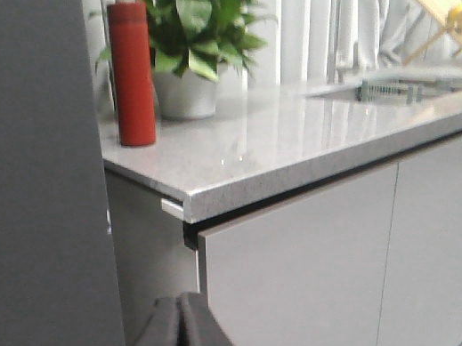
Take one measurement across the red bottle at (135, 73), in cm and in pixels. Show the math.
Real size ≈ 6.1 cm
Edges: (114, 75), (151, 72)
Apparent size = √((151 − 114)² + (75 − 72)²) = 37 px
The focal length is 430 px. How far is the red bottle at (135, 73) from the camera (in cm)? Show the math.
Depth = focal length × real size ÷ apparent size = 430 × 6.1 ÷ 37 = 70.9 cm
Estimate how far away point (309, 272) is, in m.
0.766
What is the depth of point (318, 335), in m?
0.841
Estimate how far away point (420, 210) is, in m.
0.939
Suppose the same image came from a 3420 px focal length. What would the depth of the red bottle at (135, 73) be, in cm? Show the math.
Depth = focal length × real size ÷ apparent size = 3420 × 6.1 ÷ 37 = 563.8 cm
